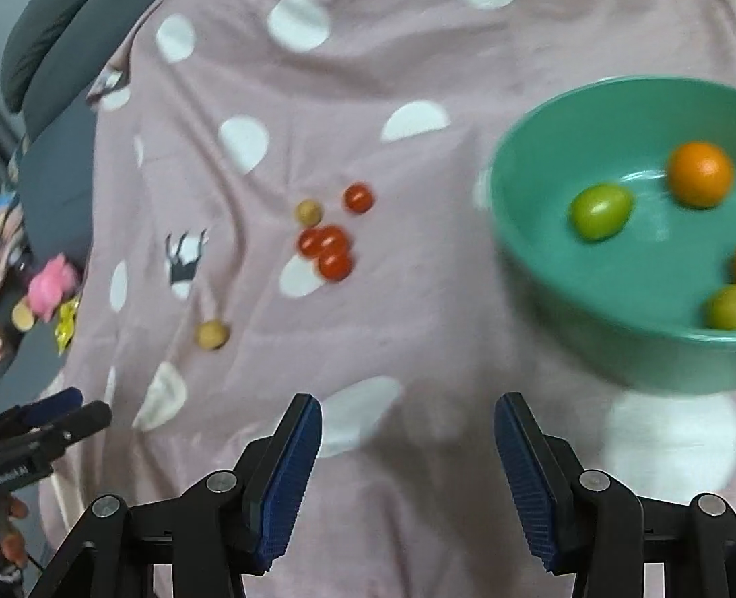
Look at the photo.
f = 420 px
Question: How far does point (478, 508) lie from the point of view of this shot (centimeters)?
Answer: 15.9 cm

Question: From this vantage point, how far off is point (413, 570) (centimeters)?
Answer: 15.9 cm

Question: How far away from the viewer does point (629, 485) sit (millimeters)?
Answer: 141 mm

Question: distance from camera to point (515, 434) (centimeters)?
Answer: 9.6 cm

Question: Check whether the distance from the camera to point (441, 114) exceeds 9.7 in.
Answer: Yes

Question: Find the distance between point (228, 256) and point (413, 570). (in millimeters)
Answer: 333 mm

